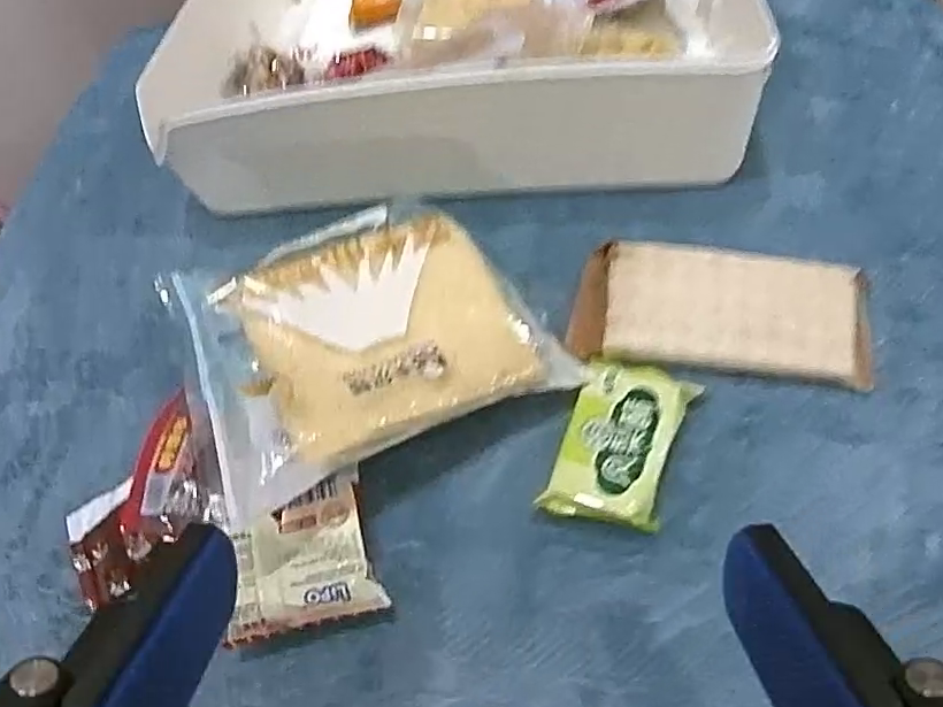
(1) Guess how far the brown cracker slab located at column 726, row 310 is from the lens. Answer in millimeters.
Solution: approx. 279 millimeters
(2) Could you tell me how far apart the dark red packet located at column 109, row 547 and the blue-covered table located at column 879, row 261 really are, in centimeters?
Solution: approx. 37.7 centimeters
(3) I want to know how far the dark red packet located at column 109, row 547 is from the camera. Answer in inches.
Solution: approx. 11.0 inches
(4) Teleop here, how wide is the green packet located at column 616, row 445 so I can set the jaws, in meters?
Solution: approx. 0.041 meters
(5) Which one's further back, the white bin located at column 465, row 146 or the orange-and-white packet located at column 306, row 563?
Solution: the white bin
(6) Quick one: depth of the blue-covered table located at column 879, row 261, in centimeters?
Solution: approx. 28.9 centimeters
